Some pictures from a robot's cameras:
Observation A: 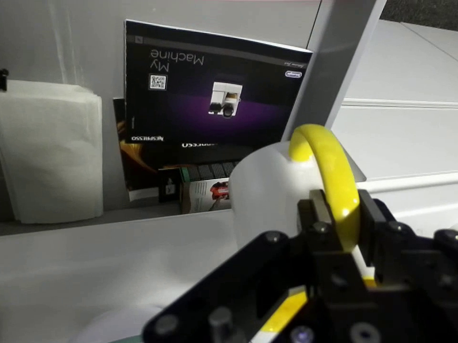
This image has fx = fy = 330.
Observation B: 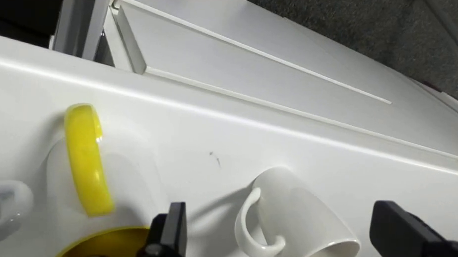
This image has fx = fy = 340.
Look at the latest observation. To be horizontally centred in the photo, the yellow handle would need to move right.
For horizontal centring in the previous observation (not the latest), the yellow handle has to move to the left.
